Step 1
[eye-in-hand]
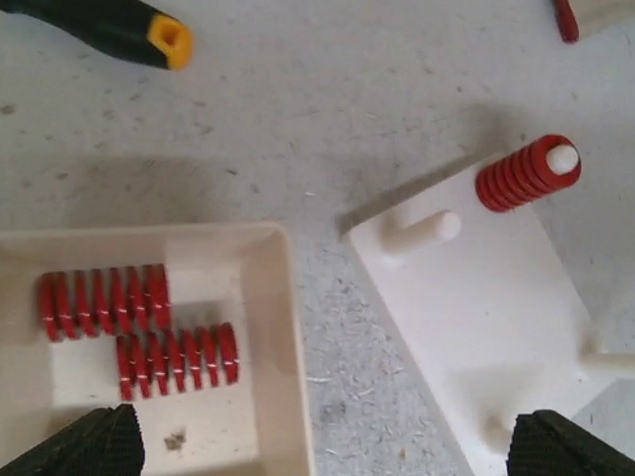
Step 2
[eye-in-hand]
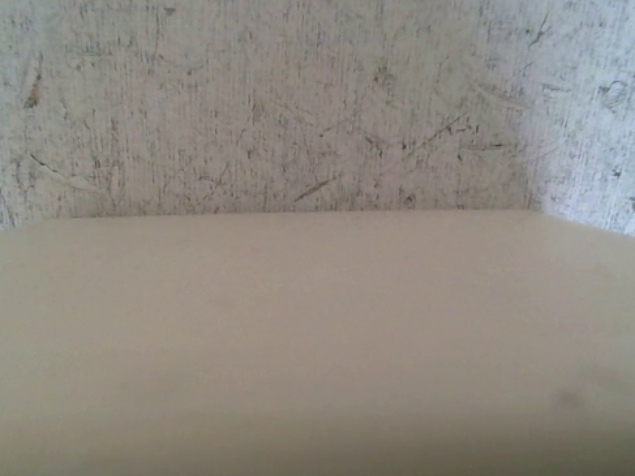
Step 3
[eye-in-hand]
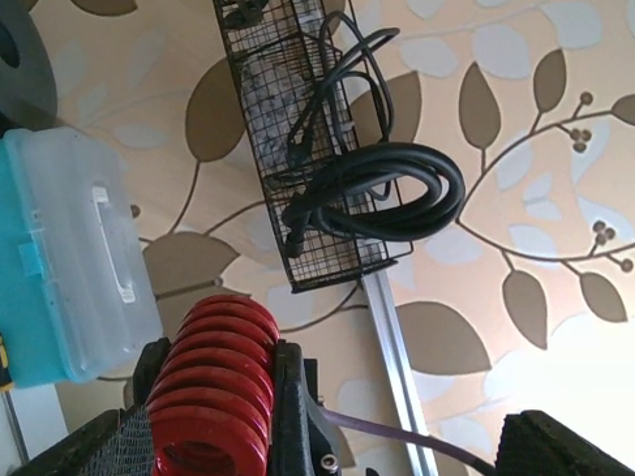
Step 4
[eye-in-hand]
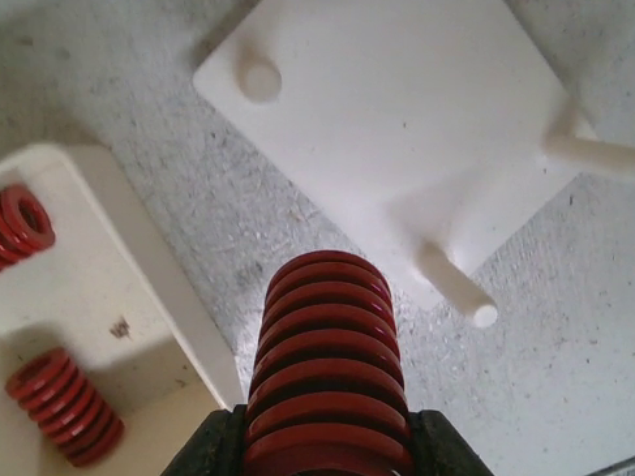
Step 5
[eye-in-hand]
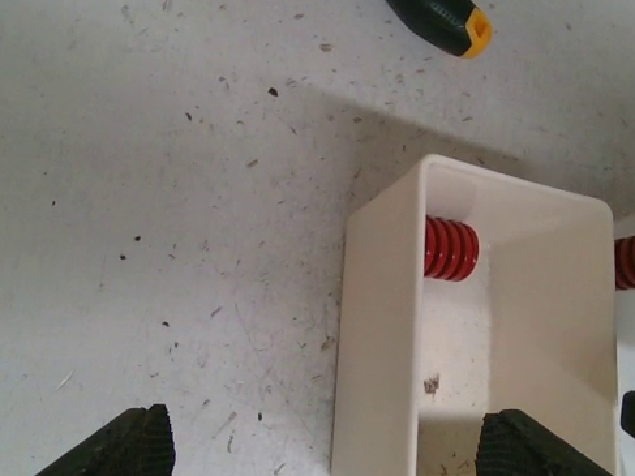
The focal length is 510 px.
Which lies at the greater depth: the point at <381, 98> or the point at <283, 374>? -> the point at <381, 98>
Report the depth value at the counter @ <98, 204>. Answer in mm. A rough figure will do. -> about 207 mm
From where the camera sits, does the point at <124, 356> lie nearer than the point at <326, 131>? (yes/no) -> yes
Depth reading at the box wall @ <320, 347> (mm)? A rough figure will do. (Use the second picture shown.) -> about 50 mm
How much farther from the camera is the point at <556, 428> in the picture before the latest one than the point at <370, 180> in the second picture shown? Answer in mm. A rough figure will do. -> 226 mm
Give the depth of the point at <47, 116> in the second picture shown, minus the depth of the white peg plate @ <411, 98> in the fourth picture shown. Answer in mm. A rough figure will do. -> -142 mm
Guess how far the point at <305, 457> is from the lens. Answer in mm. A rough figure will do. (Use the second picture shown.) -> about 41 mm
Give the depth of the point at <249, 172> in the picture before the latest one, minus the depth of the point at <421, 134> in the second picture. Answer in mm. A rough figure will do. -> 158 mm
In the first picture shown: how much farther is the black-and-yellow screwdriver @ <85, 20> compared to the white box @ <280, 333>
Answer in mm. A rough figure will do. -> about 37 mm
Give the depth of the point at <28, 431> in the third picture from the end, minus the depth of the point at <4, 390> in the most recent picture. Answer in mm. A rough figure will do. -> 345 mm
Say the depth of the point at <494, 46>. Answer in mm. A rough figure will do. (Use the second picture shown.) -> about 83 mm
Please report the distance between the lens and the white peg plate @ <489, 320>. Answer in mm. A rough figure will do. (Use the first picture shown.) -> about 289 mm
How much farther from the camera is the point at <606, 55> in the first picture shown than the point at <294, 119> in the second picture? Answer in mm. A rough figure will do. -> 295 mm
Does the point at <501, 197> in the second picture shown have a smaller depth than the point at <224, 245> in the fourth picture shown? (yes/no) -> yes
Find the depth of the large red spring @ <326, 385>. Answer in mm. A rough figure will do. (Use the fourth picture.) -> about 83 mm
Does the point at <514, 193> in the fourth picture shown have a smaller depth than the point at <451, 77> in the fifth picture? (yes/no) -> yes
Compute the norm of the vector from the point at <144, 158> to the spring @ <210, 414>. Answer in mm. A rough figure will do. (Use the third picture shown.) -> about 614 mm
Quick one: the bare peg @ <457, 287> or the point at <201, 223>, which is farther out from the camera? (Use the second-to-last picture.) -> the point at <201, 223>
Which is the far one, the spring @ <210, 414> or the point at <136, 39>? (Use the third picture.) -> the point at <136, 39>
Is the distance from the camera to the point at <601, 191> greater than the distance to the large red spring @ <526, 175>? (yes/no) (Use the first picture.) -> yes
